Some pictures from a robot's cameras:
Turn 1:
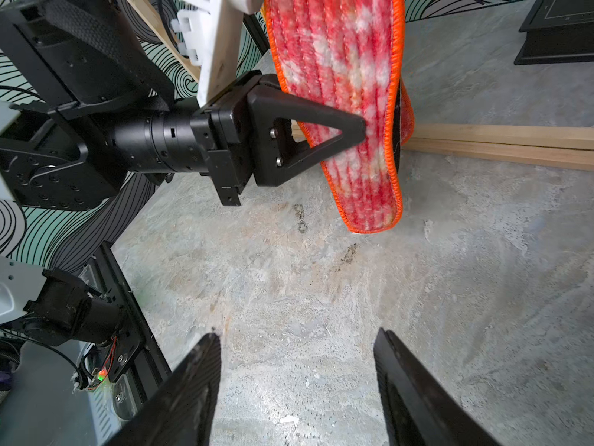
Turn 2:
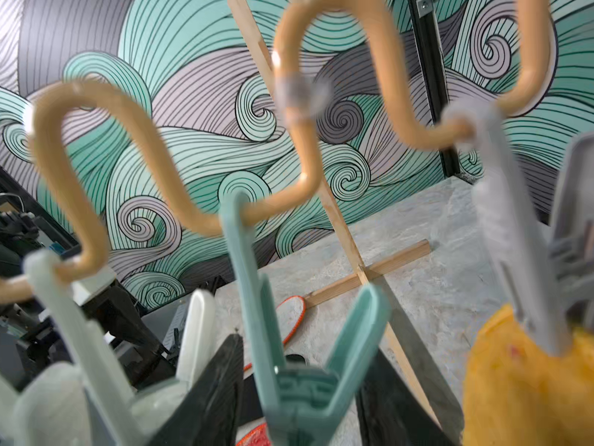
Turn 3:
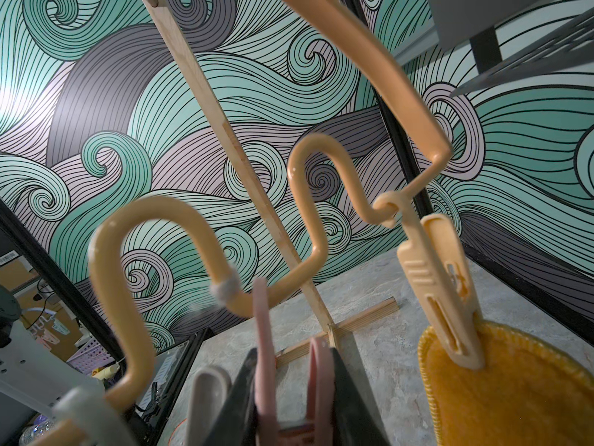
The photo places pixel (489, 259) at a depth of 46 centimeters.
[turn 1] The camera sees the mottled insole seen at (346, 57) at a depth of 15 centimeters.
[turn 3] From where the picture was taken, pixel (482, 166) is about 43 centimeters away.
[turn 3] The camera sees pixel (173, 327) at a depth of 84 centimeters.
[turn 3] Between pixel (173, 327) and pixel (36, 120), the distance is 67 centimeters.
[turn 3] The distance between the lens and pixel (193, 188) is 69 centimeters.
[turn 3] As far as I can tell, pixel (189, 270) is 78 centimeters from the camera.
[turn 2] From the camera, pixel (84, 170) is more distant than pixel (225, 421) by 57 centimeters.
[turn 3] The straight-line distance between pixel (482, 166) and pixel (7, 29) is 107 centimeters.
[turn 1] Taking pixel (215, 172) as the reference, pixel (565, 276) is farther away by 3 centimeters.
